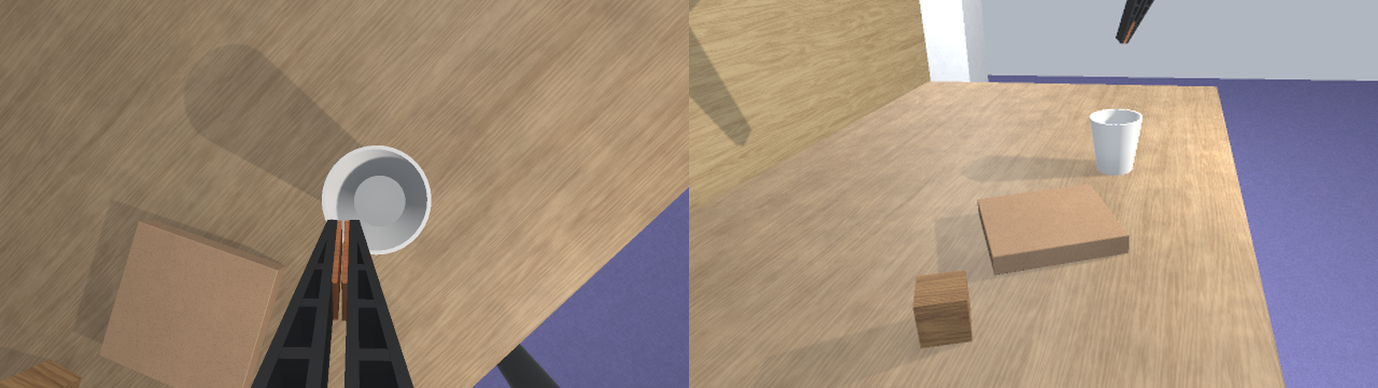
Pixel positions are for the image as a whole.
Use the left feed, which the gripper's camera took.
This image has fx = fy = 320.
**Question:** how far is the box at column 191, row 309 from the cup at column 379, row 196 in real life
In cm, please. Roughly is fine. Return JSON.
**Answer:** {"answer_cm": 23}

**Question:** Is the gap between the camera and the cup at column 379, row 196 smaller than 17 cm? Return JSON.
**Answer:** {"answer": false}

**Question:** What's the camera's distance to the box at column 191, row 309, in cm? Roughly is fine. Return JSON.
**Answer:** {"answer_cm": 33}

